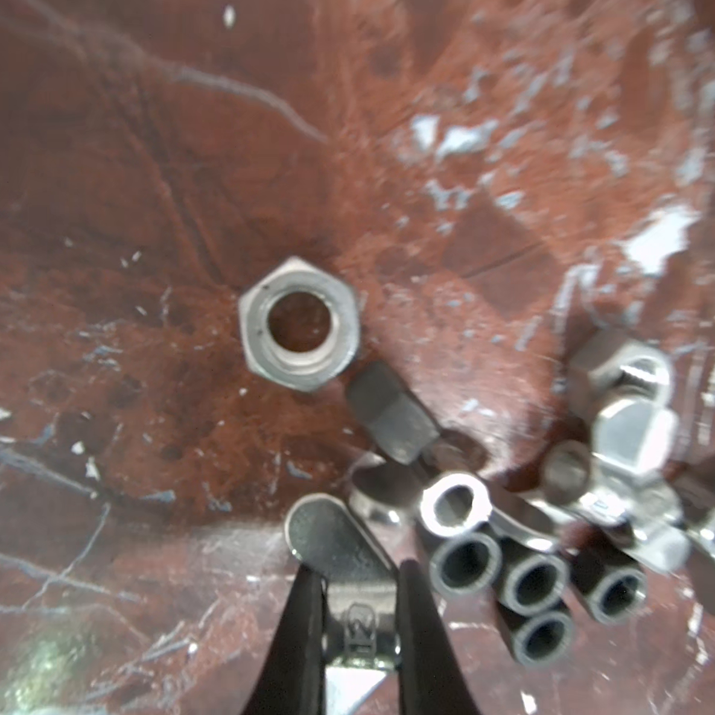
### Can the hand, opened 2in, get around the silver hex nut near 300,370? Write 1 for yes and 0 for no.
1

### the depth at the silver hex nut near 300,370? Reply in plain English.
By my estimate, the silver hex nut near 300,370 is 3.3in from the camera.

